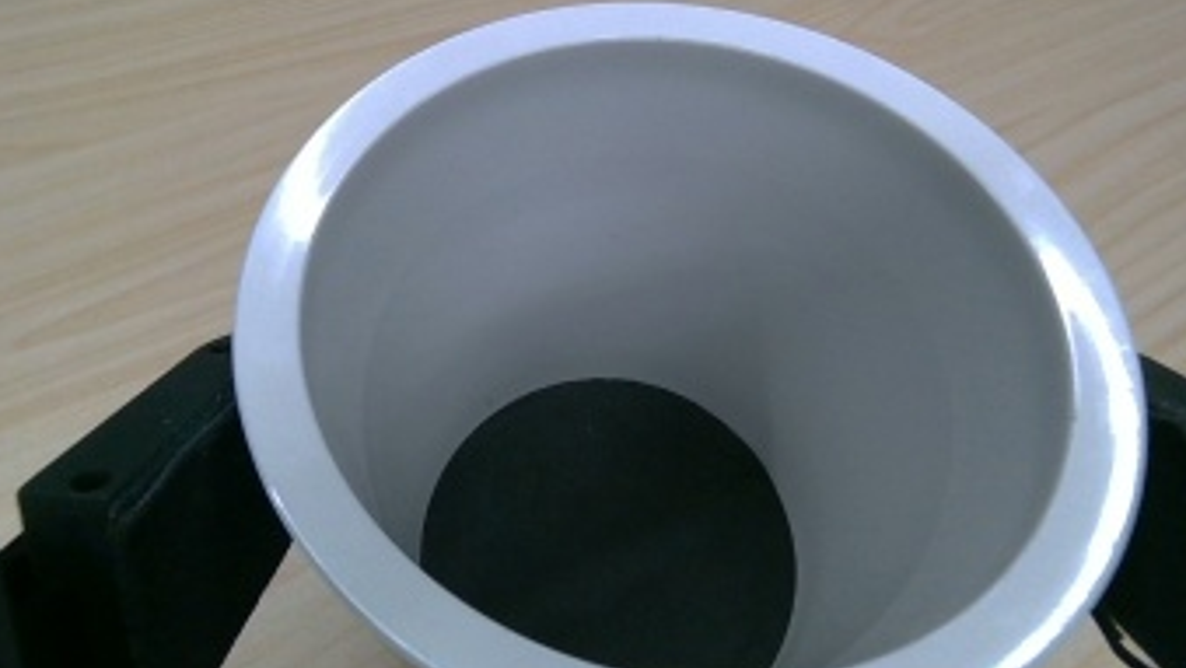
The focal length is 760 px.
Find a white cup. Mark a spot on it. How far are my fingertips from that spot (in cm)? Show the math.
Where the fingertips would meet: pixel (652, 372), depth ≈ 11.4 cm
White cup: pixel (641, 190), depth ≈ 9.8 cm
Ahead = object depth − fingertip depth = 9.8 − 11.4 = -1.6 cm
Right of the fingertips ≈ -0.3 cm
Down from the fingertips ≈ -2.4 cm
Straight-line distance = √(ahead² + right² + down²) = √((-1.6)² + (-0.3)² + (-2.4)²) = 2.9 cm
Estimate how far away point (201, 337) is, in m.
0.18
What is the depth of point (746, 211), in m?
0.10
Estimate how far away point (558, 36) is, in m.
0.08
